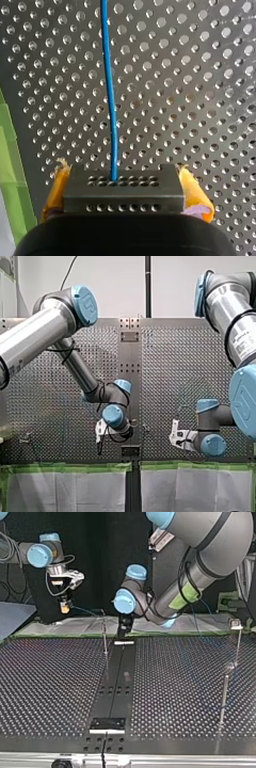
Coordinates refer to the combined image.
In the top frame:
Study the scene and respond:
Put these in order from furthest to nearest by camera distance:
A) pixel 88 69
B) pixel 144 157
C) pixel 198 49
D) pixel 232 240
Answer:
pixel 232 240
pixel 144 157
pixel 88 69
pixel 198 49

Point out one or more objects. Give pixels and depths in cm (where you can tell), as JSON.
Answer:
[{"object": "blue cable", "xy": [110, 107]}, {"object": "grey connector", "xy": [125, 203], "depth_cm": 10.3}]

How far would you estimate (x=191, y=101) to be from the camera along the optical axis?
0.35m

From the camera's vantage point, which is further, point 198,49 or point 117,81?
point 117,81

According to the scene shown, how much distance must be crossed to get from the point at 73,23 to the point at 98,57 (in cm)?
4.2

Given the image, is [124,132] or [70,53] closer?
[70,53]

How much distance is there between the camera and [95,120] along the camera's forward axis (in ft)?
1.22

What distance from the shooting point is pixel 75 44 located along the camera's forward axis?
1.120 ft

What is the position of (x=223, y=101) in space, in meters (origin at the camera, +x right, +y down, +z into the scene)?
(0.100, -0.027, 0.342)

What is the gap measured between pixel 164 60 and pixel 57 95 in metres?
0.13

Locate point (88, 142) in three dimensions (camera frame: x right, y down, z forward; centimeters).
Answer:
(-4.8, 1.7, 38.3)

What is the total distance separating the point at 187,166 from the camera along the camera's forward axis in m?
0.37

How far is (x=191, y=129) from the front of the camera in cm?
35.7

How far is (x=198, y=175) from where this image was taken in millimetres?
375

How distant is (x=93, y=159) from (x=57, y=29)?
0.15 m

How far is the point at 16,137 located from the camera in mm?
395

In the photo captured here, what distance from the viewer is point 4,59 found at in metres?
0.36
